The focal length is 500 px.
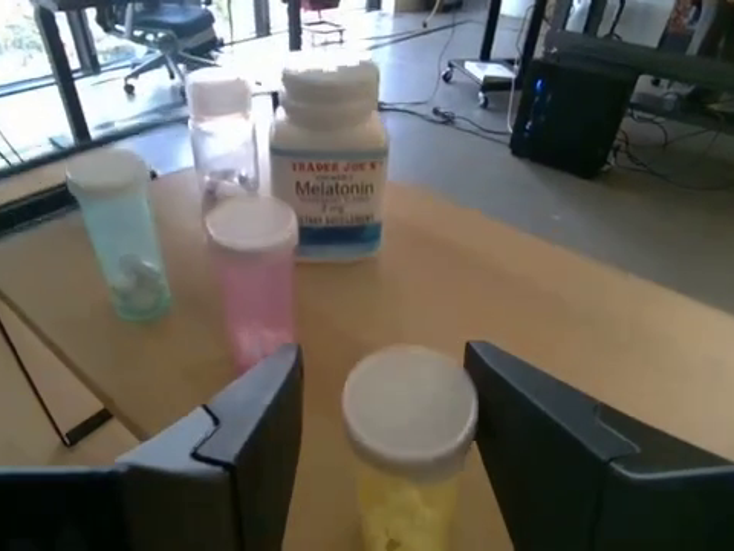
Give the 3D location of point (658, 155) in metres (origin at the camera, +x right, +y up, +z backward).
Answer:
(1.601, 0.661, -2.776)

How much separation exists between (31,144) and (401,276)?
9.132 feet

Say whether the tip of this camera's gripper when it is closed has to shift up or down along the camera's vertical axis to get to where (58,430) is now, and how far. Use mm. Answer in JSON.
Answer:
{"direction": "down", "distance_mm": 81}

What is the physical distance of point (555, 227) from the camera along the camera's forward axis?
212.7cm

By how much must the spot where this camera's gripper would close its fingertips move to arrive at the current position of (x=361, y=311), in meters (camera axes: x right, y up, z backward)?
(-0.008, 0.004, -0.093)

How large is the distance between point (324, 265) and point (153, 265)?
74 mm

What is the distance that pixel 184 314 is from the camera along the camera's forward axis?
192mm

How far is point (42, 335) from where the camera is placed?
0.595ft

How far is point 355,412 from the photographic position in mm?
86

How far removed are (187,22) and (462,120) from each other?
1740mm

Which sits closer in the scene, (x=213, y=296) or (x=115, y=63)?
(x=213, y=296)

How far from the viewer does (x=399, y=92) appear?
3.246m

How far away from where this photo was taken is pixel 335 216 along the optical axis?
0.686 ft

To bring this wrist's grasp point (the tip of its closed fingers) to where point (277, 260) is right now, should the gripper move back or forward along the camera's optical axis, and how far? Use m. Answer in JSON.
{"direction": "forward", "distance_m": 0.030}

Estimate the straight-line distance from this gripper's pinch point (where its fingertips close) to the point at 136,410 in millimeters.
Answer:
98

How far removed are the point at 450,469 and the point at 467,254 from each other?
0.551 ft

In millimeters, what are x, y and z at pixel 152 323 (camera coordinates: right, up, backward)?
(-83, -19, -187)

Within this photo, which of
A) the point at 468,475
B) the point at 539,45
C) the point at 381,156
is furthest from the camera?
the point at 539,45

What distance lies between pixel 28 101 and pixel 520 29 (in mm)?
3327

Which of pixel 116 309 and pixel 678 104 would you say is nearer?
pixel 116 309

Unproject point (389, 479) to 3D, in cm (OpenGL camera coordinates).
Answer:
(0.4, -3.5, -8.4)

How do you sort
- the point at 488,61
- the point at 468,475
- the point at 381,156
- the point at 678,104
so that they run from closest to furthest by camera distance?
the point at 468,475
the point at 381,156
the point at 678,104
the point at 488,61

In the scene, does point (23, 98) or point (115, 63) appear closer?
point (23, 98)

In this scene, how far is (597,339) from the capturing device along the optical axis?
0.666 feet

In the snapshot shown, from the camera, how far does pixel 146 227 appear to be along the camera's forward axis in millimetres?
176

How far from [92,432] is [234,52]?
3627mm

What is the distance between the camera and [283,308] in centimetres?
15.7
